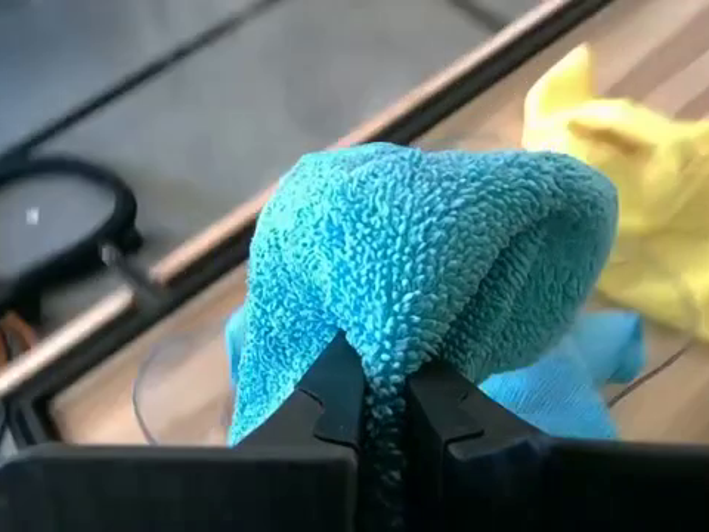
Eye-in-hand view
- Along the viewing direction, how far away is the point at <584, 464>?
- Close to 3.6 centimeters.
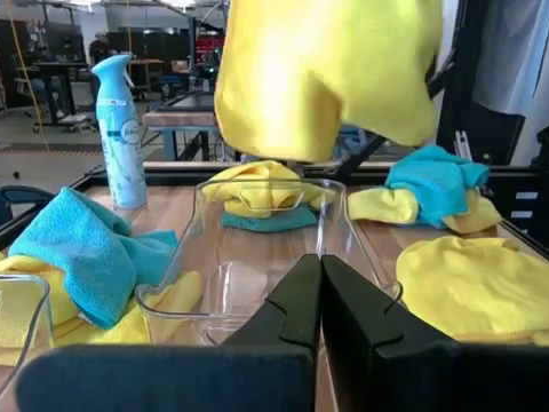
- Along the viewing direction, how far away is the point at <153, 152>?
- Close to 196.2 centimeters.
